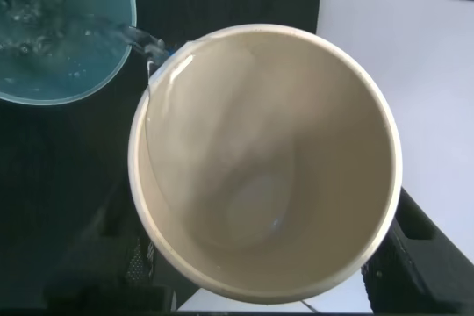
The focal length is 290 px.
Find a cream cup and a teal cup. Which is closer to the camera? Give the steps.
Cream cup: at (266, 158), depth ≈ 12.0 cm
Teal cup: at (32, 44), depth ≈ 16.7 cm
Compare the depths: 12.0 < 16.7
Closer: cream cup
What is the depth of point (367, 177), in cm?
8.6
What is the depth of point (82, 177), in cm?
24.5
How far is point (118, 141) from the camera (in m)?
0.26
